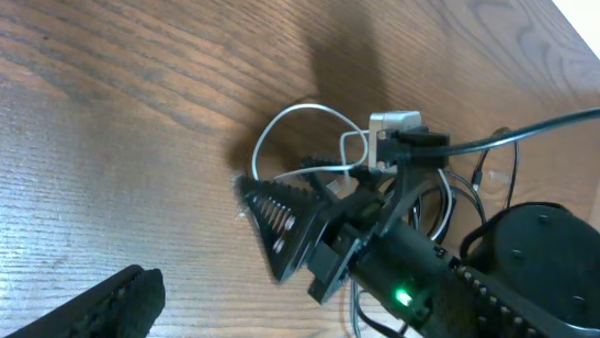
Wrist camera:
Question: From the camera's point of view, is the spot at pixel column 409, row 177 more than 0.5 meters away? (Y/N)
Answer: N.

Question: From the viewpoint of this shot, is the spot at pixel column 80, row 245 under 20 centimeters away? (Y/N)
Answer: N.

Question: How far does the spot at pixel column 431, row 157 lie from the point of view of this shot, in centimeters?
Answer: 22.9 centimeters.

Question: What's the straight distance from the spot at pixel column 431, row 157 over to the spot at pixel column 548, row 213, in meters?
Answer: 0.074 meters.

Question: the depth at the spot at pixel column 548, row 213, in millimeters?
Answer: 172 millimeters.

